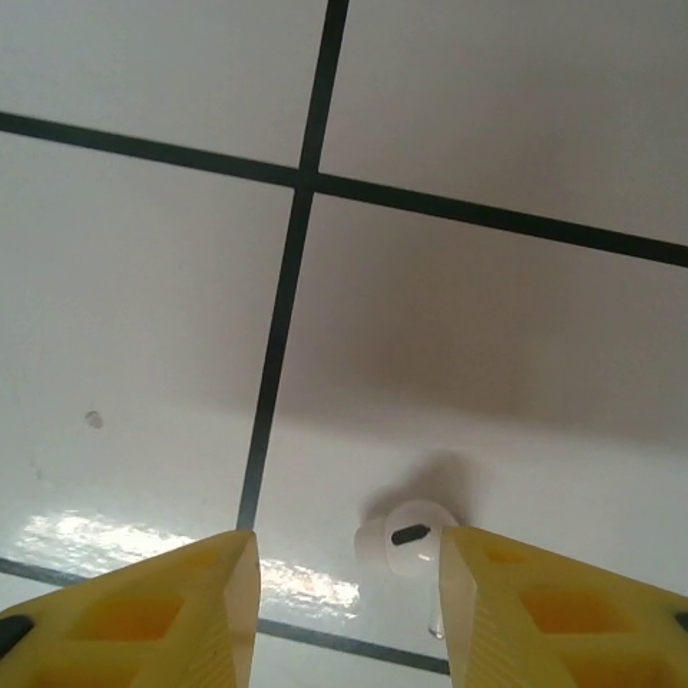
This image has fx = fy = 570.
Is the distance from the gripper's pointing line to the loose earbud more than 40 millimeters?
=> No
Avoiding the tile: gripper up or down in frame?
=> down
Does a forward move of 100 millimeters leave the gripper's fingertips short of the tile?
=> No
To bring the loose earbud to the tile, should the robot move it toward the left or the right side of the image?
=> left
